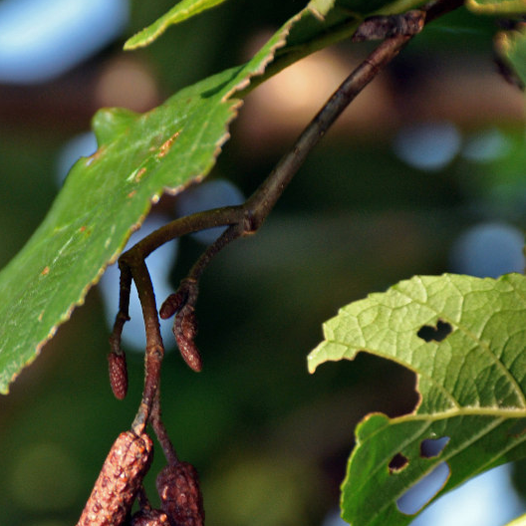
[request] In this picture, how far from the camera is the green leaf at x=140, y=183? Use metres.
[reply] ~0.179 m.
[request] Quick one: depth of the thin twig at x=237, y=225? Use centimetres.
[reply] ~17.8 cm.
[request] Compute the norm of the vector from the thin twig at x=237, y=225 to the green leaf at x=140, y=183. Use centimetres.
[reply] ~1.2 cm.
